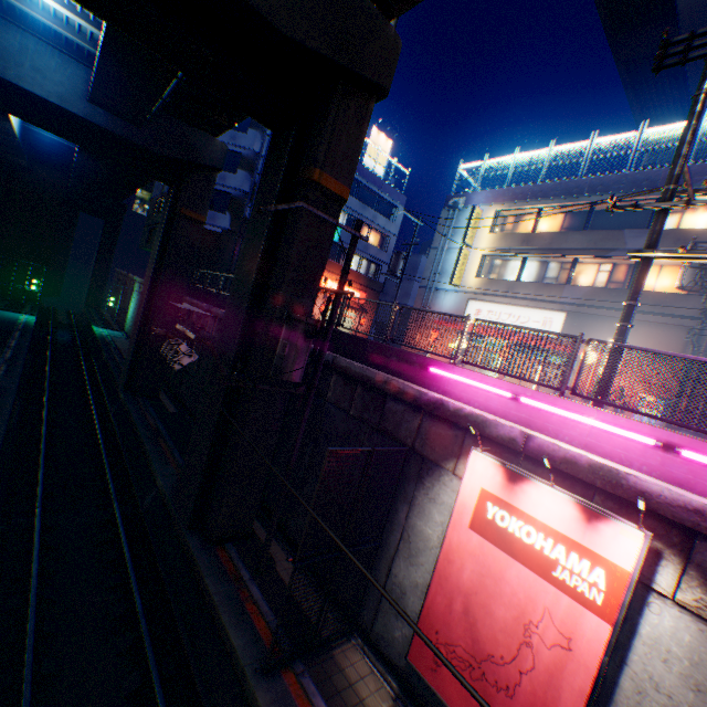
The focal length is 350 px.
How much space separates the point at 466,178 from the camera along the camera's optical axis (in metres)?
25.5

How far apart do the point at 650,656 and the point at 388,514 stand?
16.0 feet

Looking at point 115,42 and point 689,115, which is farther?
point 115,42

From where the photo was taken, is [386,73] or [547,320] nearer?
[386,73]

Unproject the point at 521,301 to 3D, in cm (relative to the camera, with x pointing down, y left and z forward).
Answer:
(-310, -996, 2091)

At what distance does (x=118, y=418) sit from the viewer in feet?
63.2

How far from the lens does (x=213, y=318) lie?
19.5 metres

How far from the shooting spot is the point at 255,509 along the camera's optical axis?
36.6 feet

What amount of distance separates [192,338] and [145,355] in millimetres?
16431

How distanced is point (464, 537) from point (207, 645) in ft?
21.9

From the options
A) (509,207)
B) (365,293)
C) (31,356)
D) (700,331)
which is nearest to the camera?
(700,331)

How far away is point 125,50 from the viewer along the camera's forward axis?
37.9ft

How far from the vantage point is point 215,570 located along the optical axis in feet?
31.1

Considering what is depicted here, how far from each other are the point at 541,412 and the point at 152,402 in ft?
67.1

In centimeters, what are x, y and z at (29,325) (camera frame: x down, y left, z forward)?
(-239, 2750, 2998)

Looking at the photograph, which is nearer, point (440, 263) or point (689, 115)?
point (689, 115)

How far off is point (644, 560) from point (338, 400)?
7428mm

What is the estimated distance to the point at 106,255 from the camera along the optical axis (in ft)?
163

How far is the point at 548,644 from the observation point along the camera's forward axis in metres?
5.28

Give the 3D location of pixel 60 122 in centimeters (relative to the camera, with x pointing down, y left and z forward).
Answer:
(-1093, 1385, 1669)

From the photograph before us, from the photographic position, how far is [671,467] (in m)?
5.36

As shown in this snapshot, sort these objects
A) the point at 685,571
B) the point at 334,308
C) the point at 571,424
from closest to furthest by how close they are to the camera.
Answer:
the point at 685,571 → the point at 571,424 → the point at 334,308

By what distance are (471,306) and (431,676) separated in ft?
66.9
